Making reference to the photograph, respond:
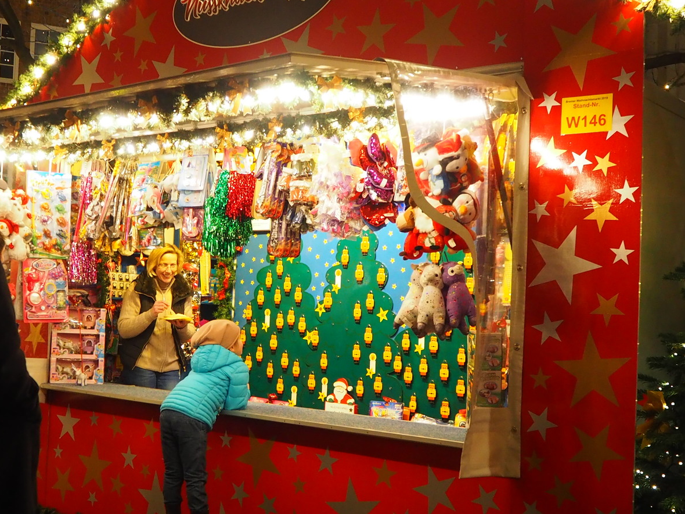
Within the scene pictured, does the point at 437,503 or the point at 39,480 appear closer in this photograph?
the point at 437,503

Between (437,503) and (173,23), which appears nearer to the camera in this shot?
(437,503)

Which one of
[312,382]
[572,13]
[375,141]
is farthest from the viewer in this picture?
[312,382]

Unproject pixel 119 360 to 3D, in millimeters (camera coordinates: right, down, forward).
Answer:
(-2002, 933, 8455)

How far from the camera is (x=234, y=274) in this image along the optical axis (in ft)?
29.3

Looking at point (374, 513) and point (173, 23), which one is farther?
point (173, 23)

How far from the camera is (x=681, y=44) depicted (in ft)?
84.0

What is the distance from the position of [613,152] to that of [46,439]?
5.17 metres

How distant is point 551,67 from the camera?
215 inches

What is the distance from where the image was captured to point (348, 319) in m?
8.27

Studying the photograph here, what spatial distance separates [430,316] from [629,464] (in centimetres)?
198

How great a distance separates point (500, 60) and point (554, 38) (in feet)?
1.05

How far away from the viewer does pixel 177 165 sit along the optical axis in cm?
817

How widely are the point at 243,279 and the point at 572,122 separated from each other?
14.1 ft

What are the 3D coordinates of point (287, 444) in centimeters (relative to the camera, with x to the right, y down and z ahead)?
(-36, 123, 628)

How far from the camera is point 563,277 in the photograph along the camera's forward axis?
535cm

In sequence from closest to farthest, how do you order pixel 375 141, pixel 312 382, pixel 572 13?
1. pixel 572 13
2. pixel 375 141
3. pixel 312 382

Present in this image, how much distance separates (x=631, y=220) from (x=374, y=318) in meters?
3.24

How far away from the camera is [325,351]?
8.40 metres

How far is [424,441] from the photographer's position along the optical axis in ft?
18.5

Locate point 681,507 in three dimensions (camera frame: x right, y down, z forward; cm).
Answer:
(183, 136, 534)

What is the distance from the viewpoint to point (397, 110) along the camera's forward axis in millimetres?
5018

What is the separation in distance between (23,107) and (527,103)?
3731 millimetres
